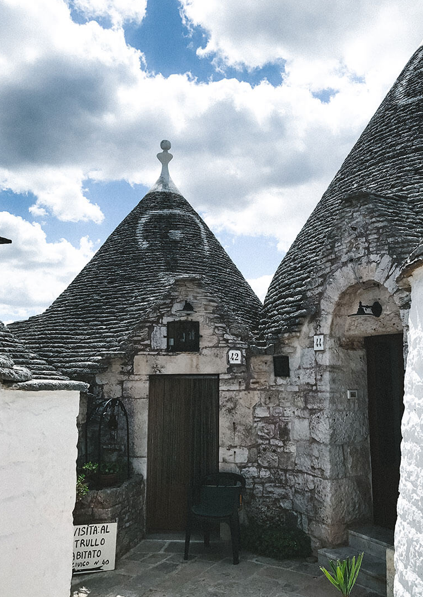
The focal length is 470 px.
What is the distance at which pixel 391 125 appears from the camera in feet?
25.4

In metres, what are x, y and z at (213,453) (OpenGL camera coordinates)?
(0.03, -2.23, -6.74)

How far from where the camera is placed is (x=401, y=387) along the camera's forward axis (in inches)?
225

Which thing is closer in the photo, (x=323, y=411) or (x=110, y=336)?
(x=323, y=411)

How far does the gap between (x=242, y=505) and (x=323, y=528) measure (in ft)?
3.75

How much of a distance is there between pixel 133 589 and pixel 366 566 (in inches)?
97.9

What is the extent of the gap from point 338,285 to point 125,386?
3360 millimetres

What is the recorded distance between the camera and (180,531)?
6722 mm

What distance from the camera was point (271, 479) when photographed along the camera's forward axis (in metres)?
6.38

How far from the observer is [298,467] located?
20.2ft

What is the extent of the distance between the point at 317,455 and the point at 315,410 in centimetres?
55

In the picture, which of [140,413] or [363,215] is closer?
[363,215]

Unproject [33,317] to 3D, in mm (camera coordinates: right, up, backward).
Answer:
(-3360, -368, -8873)

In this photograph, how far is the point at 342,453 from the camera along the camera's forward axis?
589 cm

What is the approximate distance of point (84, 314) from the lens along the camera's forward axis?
815 cm

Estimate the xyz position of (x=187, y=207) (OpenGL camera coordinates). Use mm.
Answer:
(-533, 1999, -10351)

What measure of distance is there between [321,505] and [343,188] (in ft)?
15.4

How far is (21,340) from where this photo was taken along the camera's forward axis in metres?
8.01

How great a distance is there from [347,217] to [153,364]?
3.40m

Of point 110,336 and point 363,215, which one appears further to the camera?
point 110,336

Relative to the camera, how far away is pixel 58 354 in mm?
7258
